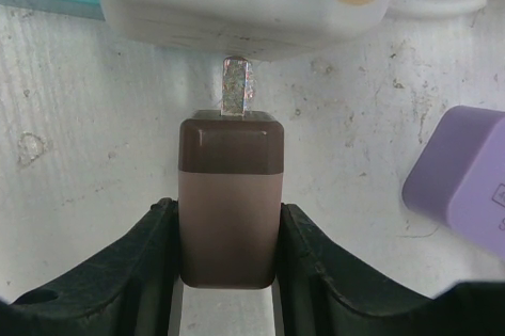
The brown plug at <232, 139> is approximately 26 mm in width.
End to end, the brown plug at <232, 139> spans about 61 mm.
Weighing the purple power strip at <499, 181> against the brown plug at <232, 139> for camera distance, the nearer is the brown plug.
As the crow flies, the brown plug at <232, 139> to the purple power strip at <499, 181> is 109 mm.
